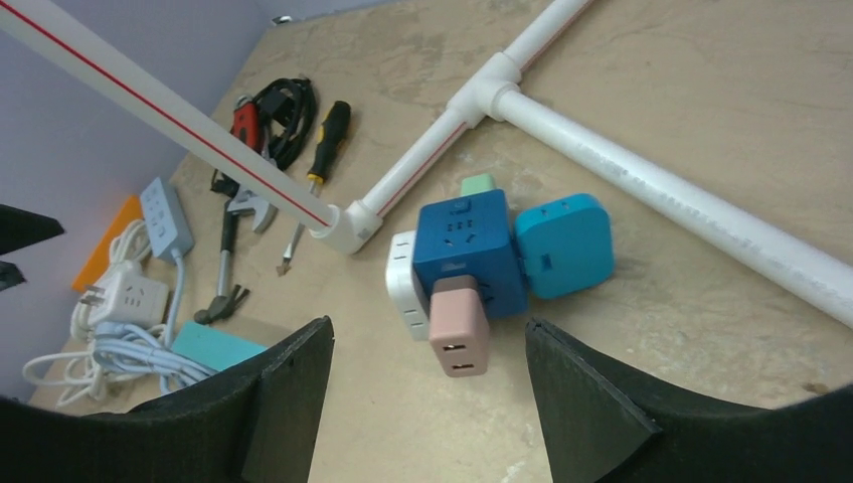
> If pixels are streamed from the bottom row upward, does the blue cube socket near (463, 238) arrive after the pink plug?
Yes.
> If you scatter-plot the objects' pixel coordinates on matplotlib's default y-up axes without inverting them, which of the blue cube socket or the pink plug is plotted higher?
The pink plug.
